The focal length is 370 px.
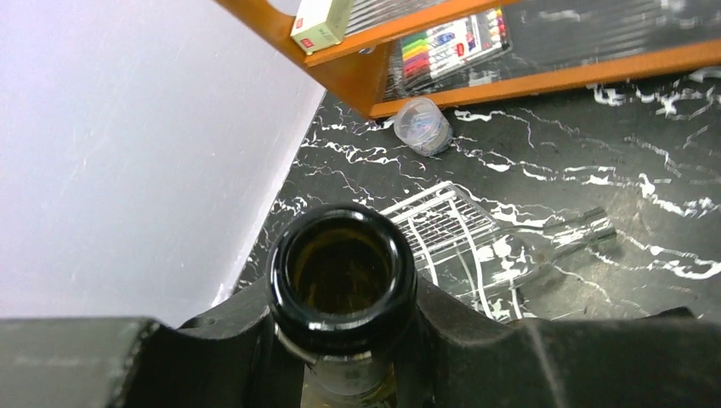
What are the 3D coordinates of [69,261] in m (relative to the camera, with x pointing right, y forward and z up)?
(-0.398, 0.508, -0.075)

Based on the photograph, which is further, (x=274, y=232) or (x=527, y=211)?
(x=274, y=232)

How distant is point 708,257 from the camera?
11.50 inches

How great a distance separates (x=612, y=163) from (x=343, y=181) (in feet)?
1.133

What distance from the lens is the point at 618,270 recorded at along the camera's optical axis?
32.5 centimetres

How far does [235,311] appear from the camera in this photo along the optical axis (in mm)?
80

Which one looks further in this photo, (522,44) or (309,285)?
(522,44)

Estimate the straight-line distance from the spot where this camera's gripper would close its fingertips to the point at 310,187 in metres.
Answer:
0.476

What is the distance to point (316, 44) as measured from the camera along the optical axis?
42.4cm

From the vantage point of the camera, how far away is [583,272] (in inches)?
13.44

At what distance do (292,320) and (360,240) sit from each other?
0.086 feet

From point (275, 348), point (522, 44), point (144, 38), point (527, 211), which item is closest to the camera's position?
point (275, 348)

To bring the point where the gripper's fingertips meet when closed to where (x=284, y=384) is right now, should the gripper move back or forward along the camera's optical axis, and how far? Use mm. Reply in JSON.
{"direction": "back", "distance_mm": 60}

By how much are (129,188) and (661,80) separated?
0.655 m

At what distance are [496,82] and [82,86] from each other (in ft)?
1.692

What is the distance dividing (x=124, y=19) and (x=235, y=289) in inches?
17.47

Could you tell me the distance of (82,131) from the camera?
0.474m

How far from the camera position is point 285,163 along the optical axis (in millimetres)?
672

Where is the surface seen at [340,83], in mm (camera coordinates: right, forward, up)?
(-18, 497, 168)

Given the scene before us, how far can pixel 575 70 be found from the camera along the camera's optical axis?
1.244 feet

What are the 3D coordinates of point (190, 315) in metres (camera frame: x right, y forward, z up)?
(-0.292, 0.654, -0.194)

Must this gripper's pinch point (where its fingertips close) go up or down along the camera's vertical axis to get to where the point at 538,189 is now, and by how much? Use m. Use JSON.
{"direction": "up", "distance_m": 0.036}

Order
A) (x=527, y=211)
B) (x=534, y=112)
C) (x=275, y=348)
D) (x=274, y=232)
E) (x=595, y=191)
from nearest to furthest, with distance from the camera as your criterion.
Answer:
(x=275, y=348) < (x=595, y=191) < (x=527, y=211) < (x=534, y=112) < (x=274, y=232)

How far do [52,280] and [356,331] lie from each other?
1.976 feet

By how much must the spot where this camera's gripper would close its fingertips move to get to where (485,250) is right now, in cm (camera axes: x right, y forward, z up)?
(14.6, 24.9, -2.9)

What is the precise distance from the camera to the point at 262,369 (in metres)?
0.069

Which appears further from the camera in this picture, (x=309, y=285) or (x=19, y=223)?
(x=19, y=223)
